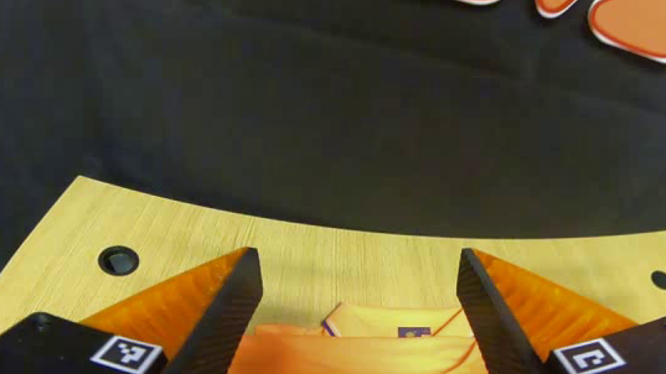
Question: What's the range from the camera to the wooden table seen at (361, 261)? Roughly is fine.
Answer: 599 millimetres

Question: Farther one, the surface at (497, 290) or the surface at (274, 88)?
Answer: the surface at (274, 88)

Question: Which one is less deep in the scene, the surface at (347, 94) or the surface at (344, 312)?
Answer: the surface at (347, 94)

